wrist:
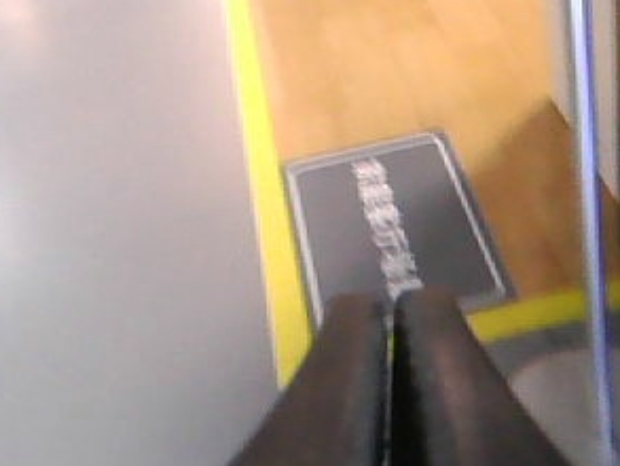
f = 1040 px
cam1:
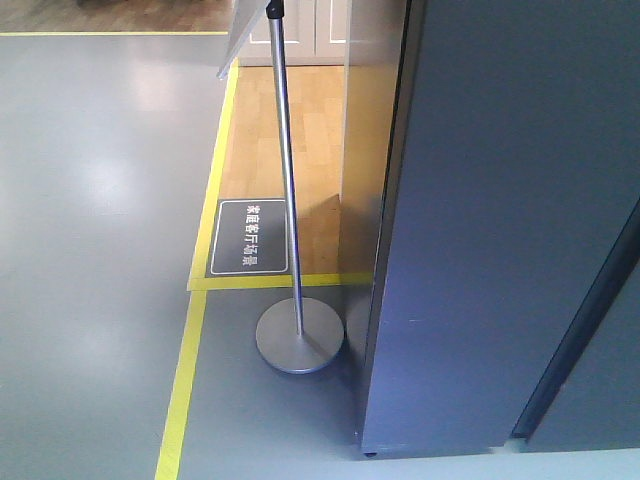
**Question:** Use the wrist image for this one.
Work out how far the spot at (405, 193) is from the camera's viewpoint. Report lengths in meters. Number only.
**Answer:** 1.71

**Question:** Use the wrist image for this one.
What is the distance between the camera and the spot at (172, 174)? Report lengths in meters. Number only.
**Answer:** 1.88

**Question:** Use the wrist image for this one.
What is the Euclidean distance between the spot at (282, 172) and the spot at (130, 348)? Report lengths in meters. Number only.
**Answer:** 0.42

